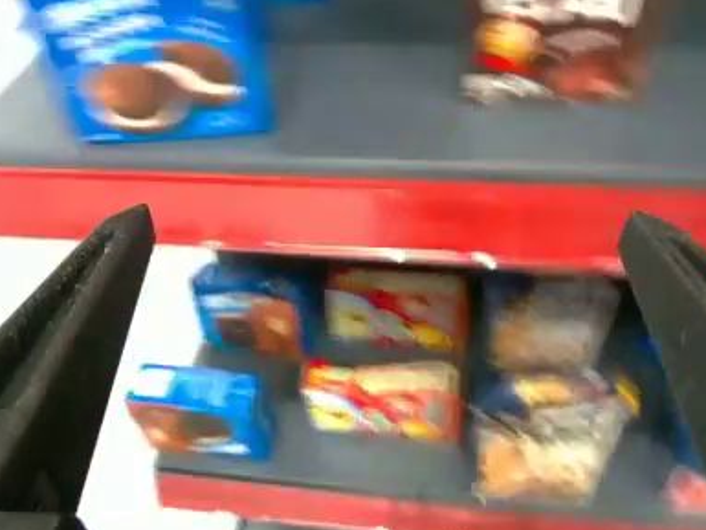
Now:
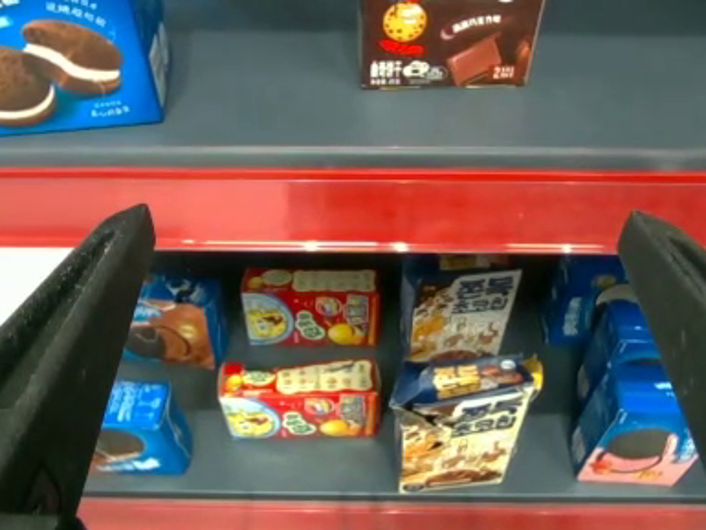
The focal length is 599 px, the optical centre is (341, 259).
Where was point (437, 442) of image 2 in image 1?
[516, 450]
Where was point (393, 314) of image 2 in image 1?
[477, 319]
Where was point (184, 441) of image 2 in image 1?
[270, 429]
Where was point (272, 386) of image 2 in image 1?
[354, 382]
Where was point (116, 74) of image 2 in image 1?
[233, 88]
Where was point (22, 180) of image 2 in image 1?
[150, 182]
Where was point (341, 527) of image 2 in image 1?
[417, 525]
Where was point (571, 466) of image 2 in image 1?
[655, 485]
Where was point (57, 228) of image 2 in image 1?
[177, 226]
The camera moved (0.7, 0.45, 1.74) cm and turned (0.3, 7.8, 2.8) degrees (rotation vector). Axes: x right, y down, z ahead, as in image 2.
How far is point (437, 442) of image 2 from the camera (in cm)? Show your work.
Match in image 1: (516, 450)
Lens distortion: small
With the camera's turn undone = (516, 450) rotated by (-0.3, -7.8, -2.8) degrees = (439, 441)
Disparity in x = 439 - 437 = 2 px, too small to triangulate
Estimated depth ≈ 53.2 cm
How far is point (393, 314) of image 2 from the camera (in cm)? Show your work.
Match in image 1: (477, 319)
Lens distortion: small
With the camera's turn undone = (477, 319) rotated by (-0.3, -7.8, -2.8) degrees = (396, 316)
Disparity in x = 396 - 393 = 3 px, too small to triangulate
Estimated depth ≈ 70.7 cm
